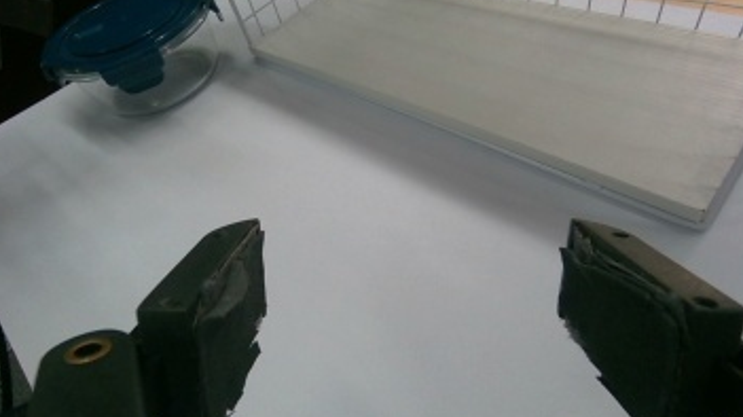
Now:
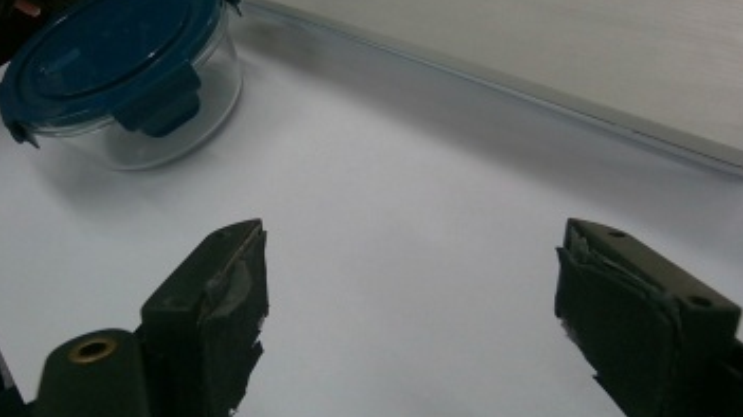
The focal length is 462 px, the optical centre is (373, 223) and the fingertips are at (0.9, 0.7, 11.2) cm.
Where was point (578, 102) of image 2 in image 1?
[553, 160]
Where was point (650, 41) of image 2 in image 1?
[615, 108]
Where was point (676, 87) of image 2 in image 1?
[636, 150]
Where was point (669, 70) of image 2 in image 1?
[631, 135]
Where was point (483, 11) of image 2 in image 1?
[470, 75]
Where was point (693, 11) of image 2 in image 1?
[652, 84]
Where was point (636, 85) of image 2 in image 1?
[602, 147]
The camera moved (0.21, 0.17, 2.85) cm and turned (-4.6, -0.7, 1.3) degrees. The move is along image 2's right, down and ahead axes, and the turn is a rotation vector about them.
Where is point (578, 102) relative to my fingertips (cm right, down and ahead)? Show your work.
Match in image 1: (553, 160)
Lens distortion: small
Corrected for the turn = (553, 160) rotated by (4.6, 0.7, -1.3) degrees = (560, 117)
Shift in x = 560 − 578 = -18 px
Pixels from centre = 560 − 373 = 187 px
Depth = (focal length × move right − pixels from centre × move ahead) / shift = (462 × 0.21 − 187 × 2.85) / (-18) = (97.02 − 532.95) / (-18) = -435.93 / (-18) = 24.2 cm
Right of the camera = (x − centre x) × depth / focal length = (578 − 373) × 24.2 / 462 = 10.7 cm
Down from the camera = (y − centre y) × depth / focal length = (102 − 223) × 24.2 / 462 = -6.3 cm
From the fingertips = (right, down, depth) − fingertips = (10.7, -6.3, 24.2) − (0.9, 0.7, 11.2) = (9.8, -7.0, 13.0) cm
Would the fingertips close on that exact spot? no
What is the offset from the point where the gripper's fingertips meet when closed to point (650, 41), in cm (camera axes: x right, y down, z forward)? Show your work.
Match in image 1: (615, 108)
Lens distortion: small
Corrected for the turn = (615, 108) rotated by (4.6, 0.7, -1.3) degrees = (625, 61)
Shift in x = 625 − 650 = -25 px
Pixels from centre = 625 − 373 = 252 px
Depth = (focal length × move right − pixels from centre × move ahead) / shift = (462 × 0.21 − 252 × 2.85) / (-25) = (97.02 − 718.2) / (-25) = -621.18 / (-25) = 24.8 cm
Right of the camera ≈ 15.0 cm
Down from the camera ≈ -9.9 cm
From the fingertips = (right, down, depth) − fingertips = (15.0, -9.9, 24.8) − (0.9, 0.7, 11.2) = (14.1, -10.6, 13.6) cm
Would the fingertips close on that exact spot? no
